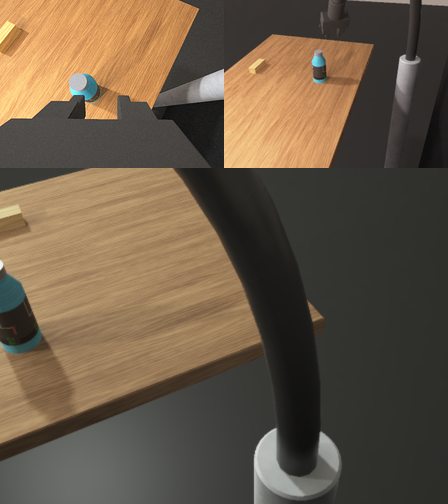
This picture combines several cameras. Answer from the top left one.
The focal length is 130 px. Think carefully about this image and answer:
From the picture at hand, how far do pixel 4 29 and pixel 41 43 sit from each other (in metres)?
0.100

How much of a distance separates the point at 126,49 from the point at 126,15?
0.112 meters

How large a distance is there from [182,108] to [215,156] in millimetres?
466

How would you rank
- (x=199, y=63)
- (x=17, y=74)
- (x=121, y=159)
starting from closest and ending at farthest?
(x=121, y=159) < (x=17, y=74) < (x=199, y=63)

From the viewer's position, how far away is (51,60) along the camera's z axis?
350 millimetres

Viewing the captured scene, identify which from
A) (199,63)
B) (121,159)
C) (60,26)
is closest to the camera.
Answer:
(121,159)

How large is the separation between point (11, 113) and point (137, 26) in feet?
1.356

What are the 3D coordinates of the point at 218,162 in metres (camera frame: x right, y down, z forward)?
(0.401, 0.295, 0.478)

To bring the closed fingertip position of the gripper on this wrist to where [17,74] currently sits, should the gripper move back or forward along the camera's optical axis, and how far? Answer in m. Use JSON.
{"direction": "forward", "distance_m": 0.221}

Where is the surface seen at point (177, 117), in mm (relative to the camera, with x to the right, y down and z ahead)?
(486, 249, 939)

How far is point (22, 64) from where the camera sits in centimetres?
34.9

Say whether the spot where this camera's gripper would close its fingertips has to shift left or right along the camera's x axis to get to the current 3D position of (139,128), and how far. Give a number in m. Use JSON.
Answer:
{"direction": "right", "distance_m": 0.023}

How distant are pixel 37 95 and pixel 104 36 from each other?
243 mm

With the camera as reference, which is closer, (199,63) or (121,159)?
(121,159)

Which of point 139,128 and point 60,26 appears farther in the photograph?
point 60,26

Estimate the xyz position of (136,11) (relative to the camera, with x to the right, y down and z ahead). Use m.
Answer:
(0.076, -0.220, 0.381)

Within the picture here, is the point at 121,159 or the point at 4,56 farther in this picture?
the point at 4,56

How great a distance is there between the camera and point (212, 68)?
131.7 cm

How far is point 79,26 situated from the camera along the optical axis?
37.3cm

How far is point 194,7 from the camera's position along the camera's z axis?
38.1 cm

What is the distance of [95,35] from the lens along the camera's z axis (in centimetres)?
36.5

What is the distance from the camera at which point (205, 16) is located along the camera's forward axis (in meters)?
1.452

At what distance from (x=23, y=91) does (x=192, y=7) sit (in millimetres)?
540

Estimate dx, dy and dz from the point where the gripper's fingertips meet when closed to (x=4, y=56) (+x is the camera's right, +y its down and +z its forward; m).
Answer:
(-0.293, -0.100, 0.233)

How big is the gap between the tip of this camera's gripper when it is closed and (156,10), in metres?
0.382

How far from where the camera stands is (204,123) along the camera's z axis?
643 mm

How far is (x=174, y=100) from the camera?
25.31 inches
